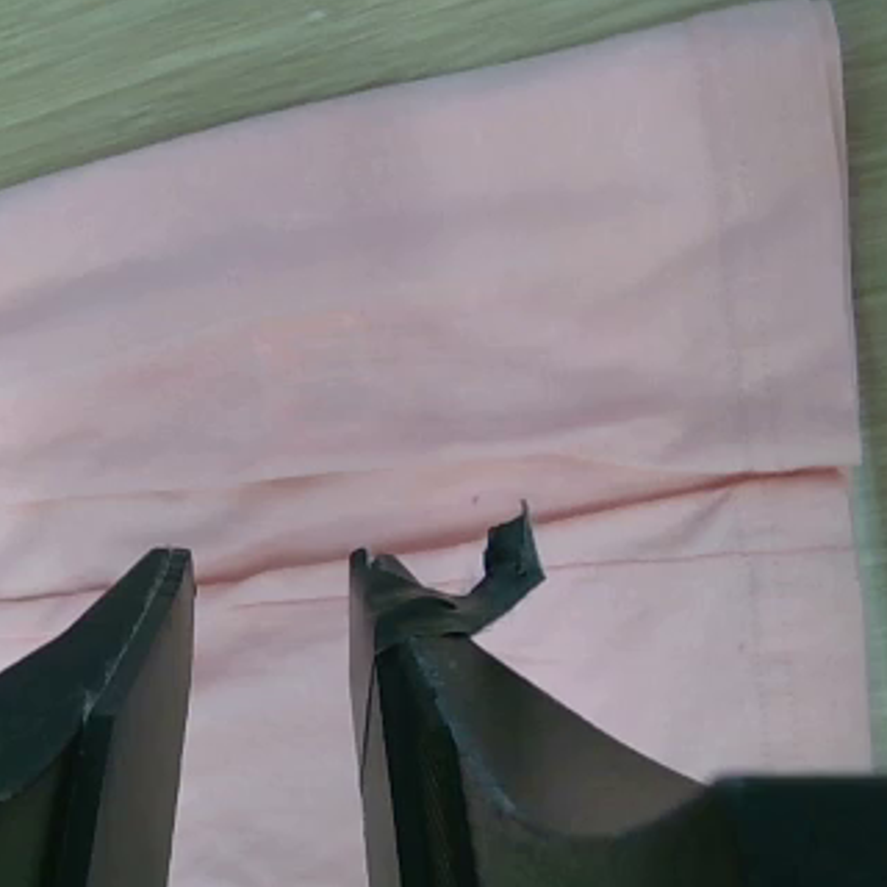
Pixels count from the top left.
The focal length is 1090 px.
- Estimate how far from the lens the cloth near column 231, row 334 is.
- 298 mm.
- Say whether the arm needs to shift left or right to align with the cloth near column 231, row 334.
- Left.
